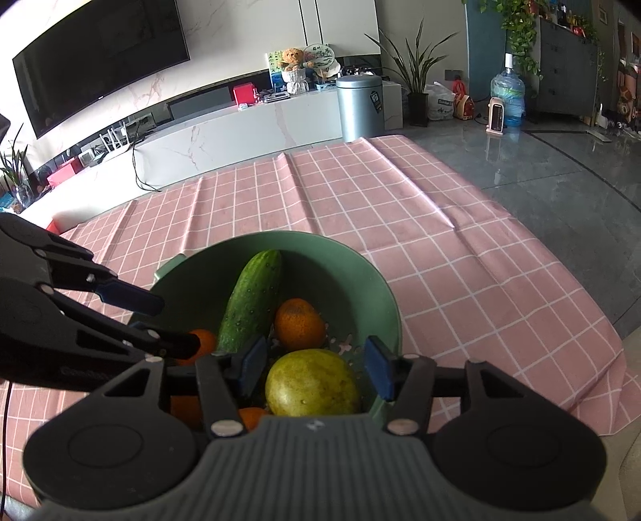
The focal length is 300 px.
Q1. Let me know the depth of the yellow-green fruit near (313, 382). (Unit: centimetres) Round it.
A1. 17 centimetres

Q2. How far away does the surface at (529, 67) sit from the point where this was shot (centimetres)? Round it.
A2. 151 centimetres

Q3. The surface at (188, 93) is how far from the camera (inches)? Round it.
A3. 61 inches

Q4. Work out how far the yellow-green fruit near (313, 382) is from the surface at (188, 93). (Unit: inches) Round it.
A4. 78 inches

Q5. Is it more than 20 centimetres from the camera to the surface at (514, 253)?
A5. Yes

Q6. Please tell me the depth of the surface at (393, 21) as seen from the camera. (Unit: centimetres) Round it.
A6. 144 centimetres

